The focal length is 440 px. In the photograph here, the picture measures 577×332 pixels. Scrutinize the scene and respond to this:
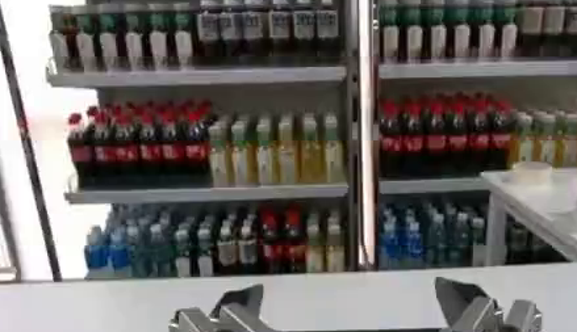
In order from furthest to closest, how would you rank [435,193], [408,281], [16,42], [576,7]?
1. [16,42]
2. [435,193]
3. [576,7]
4. [408,281]

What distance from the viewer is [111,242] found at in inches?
58.56

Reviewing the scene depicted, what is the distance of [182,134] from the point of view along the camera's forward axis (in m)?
1.411

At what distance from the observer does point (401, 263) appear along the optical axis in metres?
1.398

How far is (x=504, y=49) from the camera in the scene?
4.285 feet

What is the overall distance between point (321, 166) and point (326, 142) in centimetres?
7.7

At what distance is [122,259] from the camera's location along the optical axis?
58.12 inches

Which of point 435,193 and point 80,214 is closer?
point 435,193

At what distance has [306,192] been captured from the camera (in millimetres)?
1372

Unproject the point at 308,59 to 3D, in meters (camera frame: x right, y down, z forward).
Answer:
(0.066, -0.328, 1.382)

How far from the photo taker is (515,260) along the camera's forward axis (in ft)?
4.492

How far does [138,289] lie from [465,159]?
1082 mm

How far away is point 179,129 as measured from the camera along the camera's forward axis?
1411 millimetres

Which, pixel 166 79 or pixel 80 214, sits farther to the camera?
pixel 80 214

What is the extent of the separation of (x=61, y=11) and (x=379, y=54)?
0.944 meters

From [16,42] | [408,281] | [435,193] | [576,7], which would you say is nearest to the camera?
[408,281]

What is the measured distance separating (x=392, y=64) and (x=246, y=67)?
43.8 cm

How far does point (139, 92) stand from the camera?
1.710 meters

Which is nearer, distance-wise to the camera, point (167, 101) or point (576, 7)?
point (576, 7)

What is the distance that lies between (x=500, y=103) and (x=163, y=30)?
107.8 cm

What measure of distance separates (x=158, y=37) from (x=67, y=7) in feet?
0.918

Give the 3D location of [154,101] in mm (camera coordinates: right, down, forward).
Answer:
(-490, -235, 1708)

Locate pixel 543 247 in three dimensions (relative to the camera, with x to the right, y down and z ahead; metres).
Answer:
(0.860, 0.272, 1.356)
